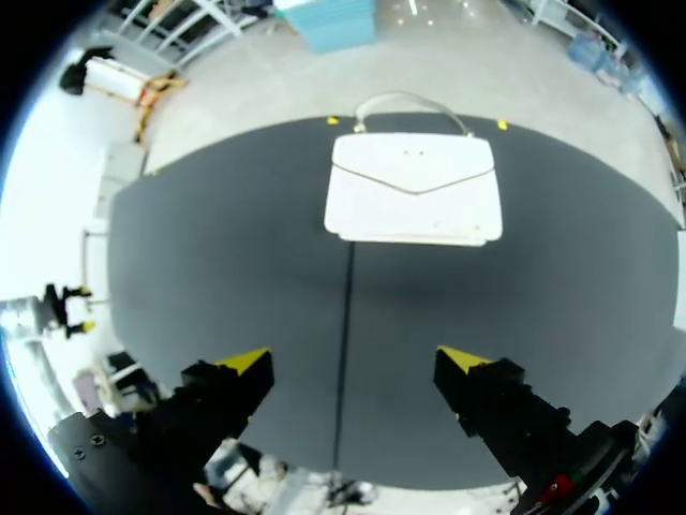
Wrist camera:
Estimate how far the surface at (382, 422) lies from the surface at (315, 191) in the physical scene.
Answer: Roughly 37.4 centimetres in a straight line.
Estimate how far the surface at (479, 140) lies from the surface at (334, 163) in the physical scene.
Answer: Roughly 18.1 centimetres in a straight line.
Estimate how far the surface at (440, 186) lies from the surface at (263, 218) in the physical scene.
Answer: Roughly 26.6 centimetres in a straight line.
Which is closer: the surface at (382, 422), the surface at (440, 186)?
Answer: The surface at (440, 186), I think.
